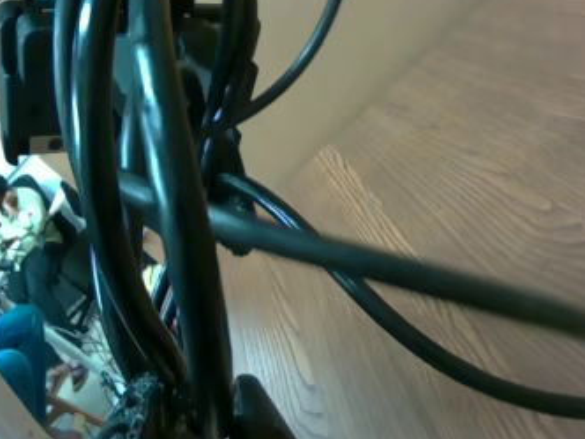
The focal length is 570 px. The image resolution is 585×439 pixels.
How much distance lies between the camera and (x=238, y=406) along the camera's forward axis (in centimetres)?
8.1

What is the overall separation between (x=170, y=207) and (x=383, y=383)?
49.8cm

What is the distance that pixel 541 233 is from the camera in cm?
53.9

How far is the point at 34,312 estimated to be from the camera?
2.16 meters

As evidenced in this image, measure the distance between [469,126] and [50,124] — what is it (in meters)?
0.61

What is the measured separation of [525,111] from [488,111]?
0.06m

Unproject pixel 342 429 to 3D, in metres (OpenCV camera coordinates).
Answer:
(0.043, 0.190, 0.541)

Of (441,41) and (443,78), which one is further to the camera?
(441,41)

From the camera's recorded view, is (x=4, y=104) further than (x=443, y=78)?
No

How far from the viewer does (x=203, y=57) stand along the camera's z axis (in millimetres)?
191

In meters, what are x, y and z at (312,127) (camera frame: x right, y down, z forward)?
(0.031, -0.157, 0.988)

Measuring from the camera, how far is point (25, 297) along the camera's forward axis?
10.110ft

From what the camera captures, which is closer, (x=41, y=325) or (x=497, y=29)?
(x=497, y=29)

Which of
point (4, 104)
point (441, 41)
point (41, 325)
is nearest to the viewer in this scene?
point (4, 104)

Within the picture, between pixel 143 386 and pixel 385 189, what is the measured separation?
70.3 centimetres

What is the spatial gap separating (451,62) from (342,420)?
562 mm

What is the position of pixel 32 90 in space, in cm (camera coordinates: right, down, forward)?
(-9.1, -4.5, 18.9)

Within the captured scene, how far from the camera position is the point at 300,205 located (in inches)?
35.62

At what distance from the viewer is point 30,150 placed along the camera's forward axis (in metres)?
0.21

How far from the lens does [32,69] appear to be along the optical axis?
0.18 metres

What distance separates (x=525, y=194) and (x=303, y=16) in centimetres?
47.9

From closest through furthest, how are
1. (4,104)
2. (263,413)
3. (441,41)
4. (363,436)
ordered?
(263,413), (4,104), (363,436), (441,41)

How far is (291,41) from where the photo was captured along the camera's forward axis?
0.92 m
